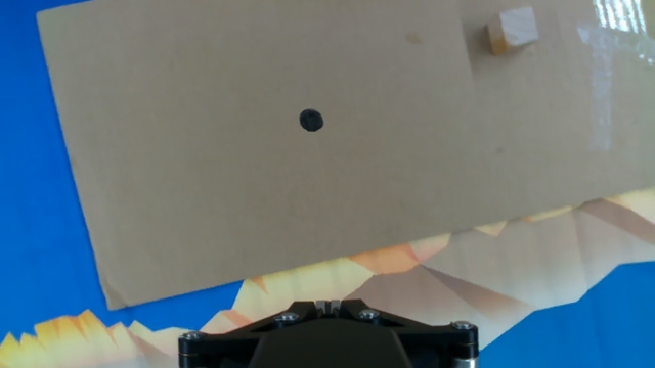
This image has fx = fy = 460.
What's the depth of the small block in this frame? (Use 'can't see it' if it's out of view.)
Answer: 406 mm.
